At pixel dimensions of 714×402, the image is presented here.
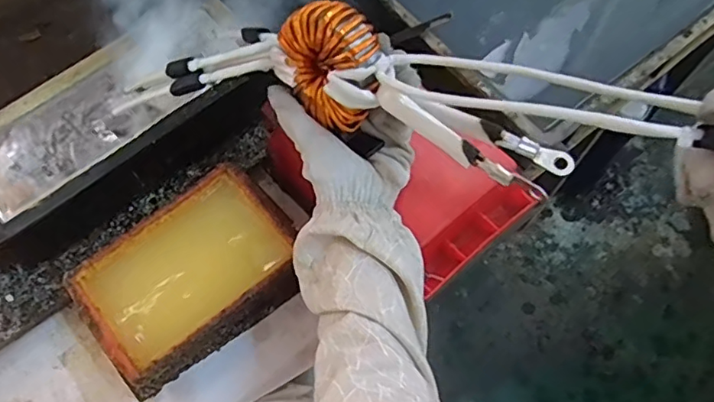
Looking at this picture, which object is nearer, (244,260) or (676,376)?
(244,260)

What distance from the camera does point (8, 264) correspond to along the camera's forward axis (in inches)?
21.96

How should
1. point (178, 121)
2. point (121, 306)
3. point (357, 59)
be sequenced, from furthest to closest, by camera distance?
1. point (178, 121)
2. point (121, 306)
3. point (357, 59)

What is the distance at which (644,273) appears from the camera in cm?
139.6

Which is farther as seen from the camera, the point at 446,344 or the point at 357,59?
the point at 446,344

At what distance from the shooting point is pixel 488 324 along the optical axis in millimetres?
1361

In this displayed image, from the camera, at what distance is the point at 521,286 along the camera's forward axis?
54.90 inches

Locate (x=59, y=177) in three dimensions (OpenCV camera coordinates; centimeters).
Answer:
(-29.3, -2.3, 52.2)

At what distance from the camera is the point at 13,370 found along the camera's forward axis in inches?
20.15

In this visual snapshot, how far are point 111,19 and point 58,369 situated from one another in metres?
0.37

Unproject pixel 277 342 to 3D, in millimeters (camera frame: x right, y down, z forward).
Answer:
(-80, 143, 543)

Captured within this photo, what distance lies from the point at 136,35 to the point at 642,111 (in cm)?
101.7

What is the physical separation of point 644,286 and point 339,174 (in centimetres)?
119.8

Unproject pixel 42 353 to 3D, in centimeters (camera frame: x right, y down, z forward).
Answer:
(-31.7, 15.3, 52.2)

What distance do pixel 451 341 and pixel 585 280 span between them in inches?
14.42

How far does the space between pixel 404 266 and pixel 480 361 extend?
1027mm

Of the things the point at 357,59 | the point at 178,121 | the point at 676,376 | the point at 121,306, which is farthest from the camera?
the point at 676,376

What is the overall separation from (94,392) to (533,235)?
1186 millimetres

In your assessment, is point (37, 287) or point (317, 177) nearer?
point (317, 177)

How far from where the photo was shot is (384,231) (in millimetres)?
414

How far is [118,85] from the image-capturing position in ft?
1.83

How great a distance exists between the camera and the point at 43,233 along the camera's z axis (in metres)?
0.56

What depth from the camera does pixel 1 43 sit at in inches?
27.26
